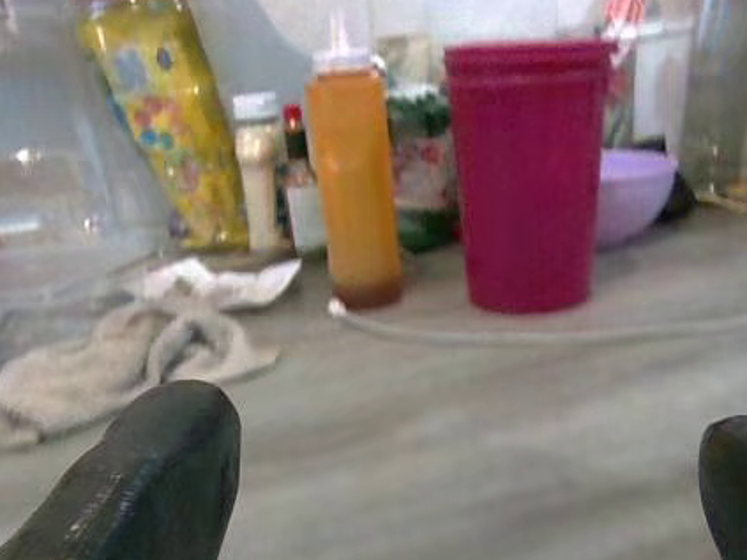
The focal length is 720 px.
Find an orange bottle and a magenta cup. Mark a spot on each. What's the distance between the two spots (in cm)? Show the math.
Orange bottle: pixel (355, 184), depth ≈ 45.0 cm
Magenta cup: pixel (528, 174), depth ≈ 41.2 cm
Difference in the image plane ≈ 10.3 cm
Depth difference = 45.0 − 41.2 = 3.8 cm
Total distance = √(difference in the image plane² + depth difference²) = √(10.3² + 3.8²) = 11.0 cm
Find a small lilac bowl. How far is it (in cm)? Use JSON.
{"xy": [633, 191], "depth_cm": 52.9}
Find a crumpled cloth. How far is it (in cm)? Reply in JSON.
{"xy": [117, 361], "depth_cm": 38.5}
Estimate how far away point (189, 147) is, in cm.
58.8
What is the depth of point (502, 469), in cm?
29.7
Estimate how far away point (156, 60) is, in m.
0.554
